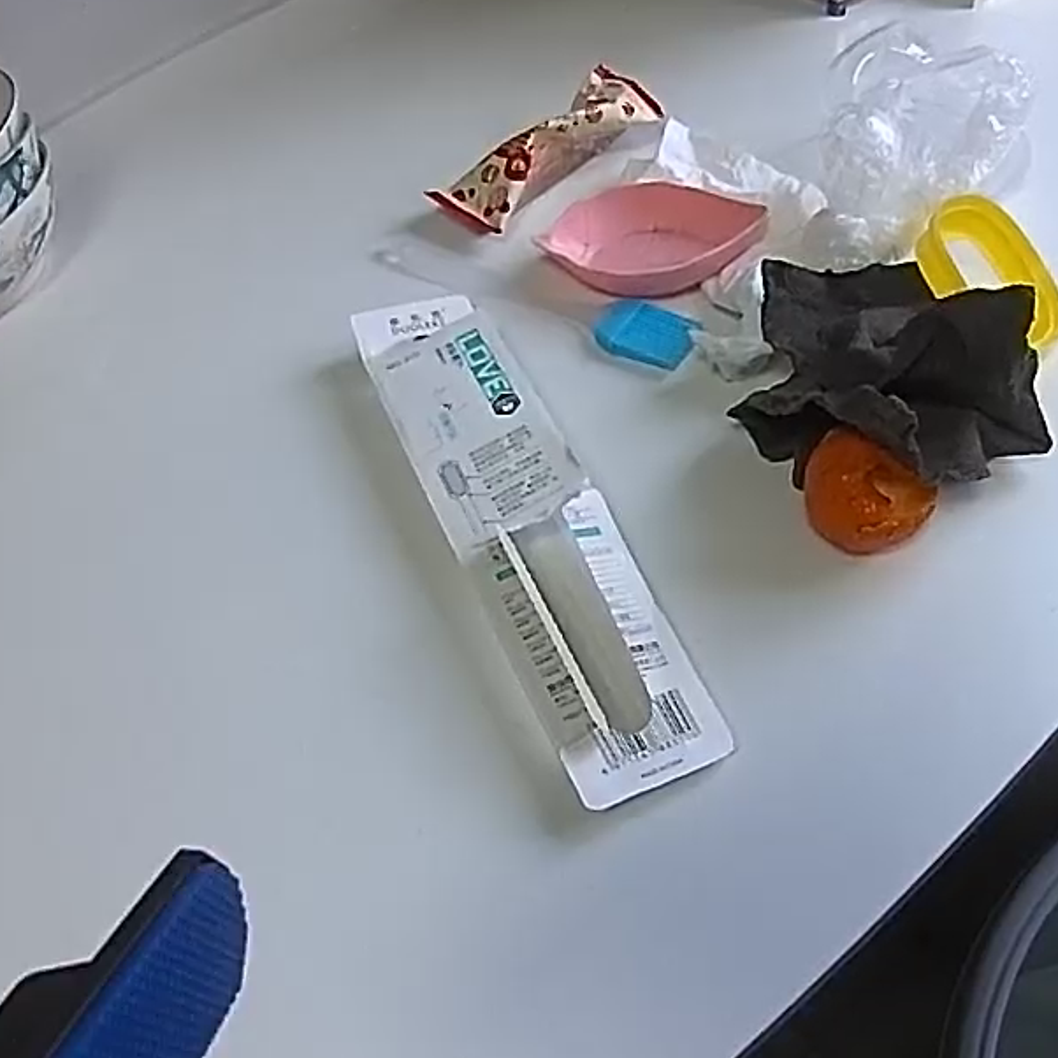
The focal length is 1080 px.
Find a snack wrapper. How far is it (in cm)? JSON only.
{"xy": [549, 150], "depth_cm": 48.5}
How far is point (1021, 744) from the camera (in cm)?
33.9
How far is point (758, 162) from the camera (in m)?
0.488
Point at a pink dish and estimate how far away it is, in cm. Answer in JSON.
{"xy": [654, 238], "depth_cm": 47.5}
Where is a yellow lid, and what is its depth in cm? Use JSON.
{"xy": [1006, 255], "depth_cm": 43.7}
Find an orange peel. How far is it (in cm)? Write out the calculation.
Location: (865, 492)
Endpoints: (801, 464), (918, 532)
Size in the image = sqrt((918 - 801)**2 + (532 - 464)**2) = 135 px
True size ~ 4.7 cm
Distance from the camera = focal length * true size / size in the image = 1080 * 4.7 / 135 = 37.6 cm
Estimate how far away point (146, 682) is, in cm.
35.6
